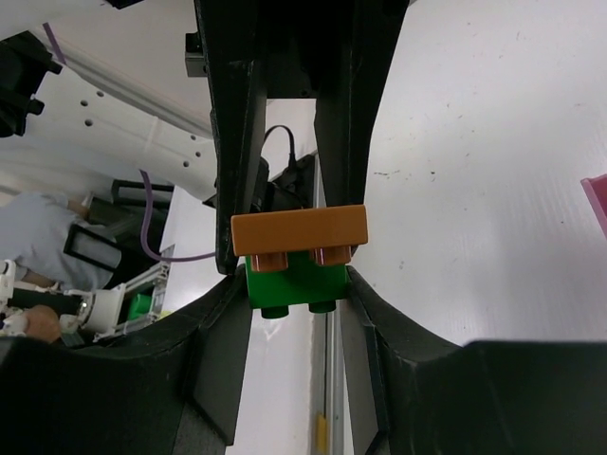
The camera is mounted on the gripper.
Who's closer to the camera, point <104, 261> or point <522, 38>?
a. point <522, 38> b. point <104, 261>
a. point <522, 38>
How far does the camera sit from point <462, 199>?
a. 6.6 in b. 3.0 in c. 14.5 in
c. 14.5 in
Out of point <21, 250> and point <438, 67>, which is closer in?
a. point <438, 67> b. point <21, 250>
a. point <438, 67>
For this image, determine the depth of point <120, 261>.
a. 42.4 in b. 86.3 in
b. 86.3 in
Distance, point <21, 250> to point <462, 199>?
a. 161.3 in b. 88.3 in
b. 88.3 in
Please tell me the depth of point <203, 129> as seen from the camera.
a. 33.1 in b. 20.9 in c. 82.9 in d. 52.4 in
a. 33.1 in
